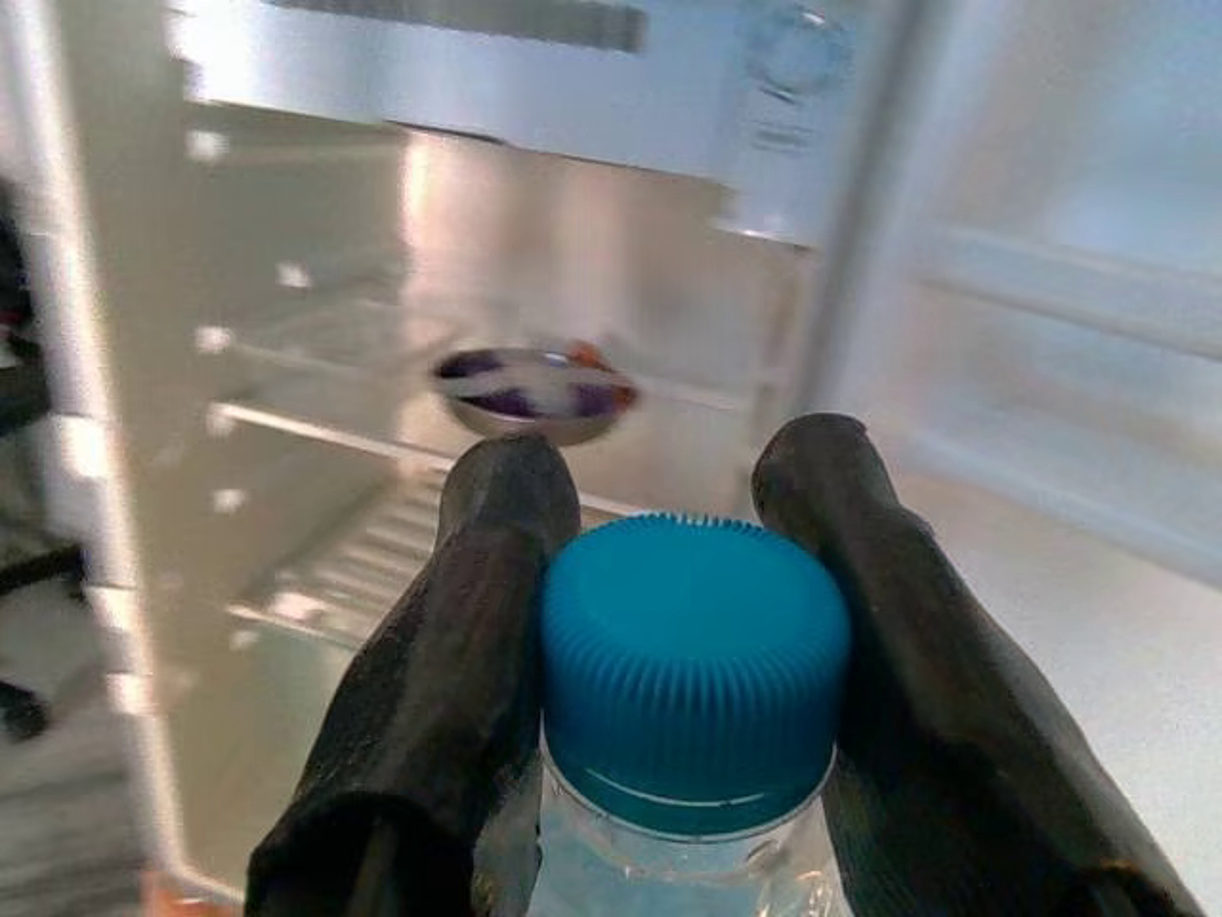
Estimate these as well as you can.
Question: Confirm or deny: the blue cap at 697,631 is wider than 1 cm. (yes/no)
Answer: yes

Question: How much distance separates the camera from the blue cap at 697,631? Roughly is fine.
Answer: It's about 7 cm away.

